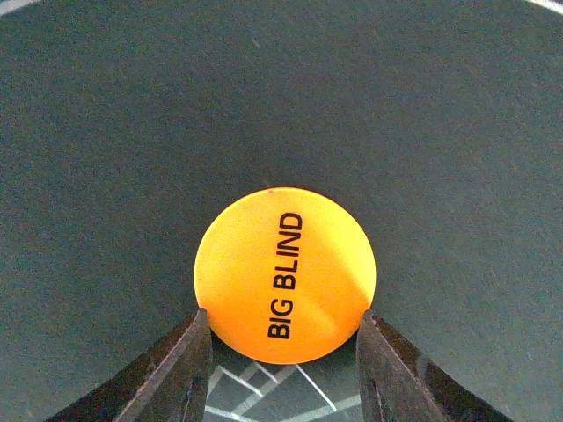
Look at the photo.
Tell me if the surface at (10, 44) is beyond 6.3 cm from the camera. yes
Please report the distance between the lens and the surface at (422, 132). ~9.0 cm
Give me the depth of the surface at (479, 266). ~9.4 cm
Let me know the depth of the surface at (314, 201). ~9.0 cm
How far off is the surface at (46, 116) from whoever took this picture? ~9.0 cm
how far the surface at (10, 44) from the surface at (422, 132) ~10.9 cm
